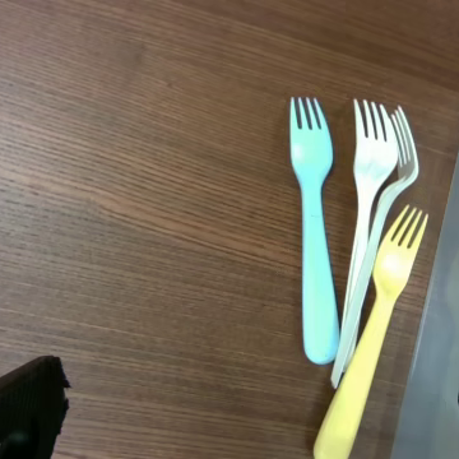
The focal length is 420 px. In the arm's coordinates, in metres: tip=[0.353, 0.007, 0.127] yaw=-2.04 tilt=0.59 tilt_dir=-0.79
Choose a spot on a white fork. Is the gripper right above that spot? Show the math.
White fork: at (407, 152)
Where the gripper would land: (210, 315)
Error right in the image ≈ 0.114 m
Error up in the image ≈ 0.097 m
Image right, in the arm's axes = (cos(yaw), sin(yaw)) = (cos(-2.04), sin(-2.04)) = (-0.452, -0.892)
Image up, in the arm's axes = (-sin(yaw), cos(yaw)) = (0.892, -0.452)
Move = error right × image right + error up × image up = 0.114 × (-0.452, -0.892) + 0.097 × (0.892, -0.452) = (0.035, -0.146) m
Target = tip + move = (0.353, 0.007) + (0.035, -0.146) = (0.388, -0.139) m
Distance to move = √(0.035² + (-0.146)²) = 0.150 m
Lined up (within 0.02 m)? 0.150 ≥ 0.02, so no
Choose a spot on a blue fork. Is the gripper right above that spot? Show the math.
Blue fork: at (310, 140)
Where the gripper would land: (210, 315)
Error right in the image ≈ 0.054 m
Error up in the image ≈ 0.100 m
Image right, in the arm's axes = (cos(yaw), sin(yaw)) = (cos(-2.04), sin(-2.04)) = (-0.452, -0.892)
Image up, in the arm's axes = (-sin(yaw), cos(yaw)) = (0.892, -0.452)
Move = error right × image right + error up × image up = 0.054 × (-0.452, -0.892) + 0.100 × (0.892, -0.452) = (0.065, -0.093) m
Target = tip + move = (0.353, 0.007) + (0.065, -0.093) = (0.418, -0.086) m
Distance to move = √(0.065² + (-0.093)²) = 0.113 m
Lined up (within 0.02 m)? 0.113 ≥ 0.02, so no
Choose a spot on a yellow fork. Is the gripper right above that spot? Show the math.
Yellow fork: at (404, 236)
Where the gripper would land: (210, 315)
Error right in the image ≈ 0.120 m
Error up in the image ≈ 0.047 m
Image right, in the arm's axes = (cos(yaw), sin(yaw)) = (cos(-2.04), sin(-2.04)) = (-0.452, -0.892)
Image up, in the arm's axes = (-sin(yaw), cos(yaw)) = (0.892, -0.452)
Move = error right × image right + error up × image up = 0.120 × (-0.452, -0.892) + 0.047 × (0.892, -0.452) = (-0.012, -0.128) m
Target = tip + move = (0.353, 0.007) + (-0.012, -0.128) = (0.341, -0.121) m
Distance to move = √((-0.012)² + (-0.128)²) = 0.129 m
Lined up (within 0.02 m)? 0.129 ≥ 0.02, so no
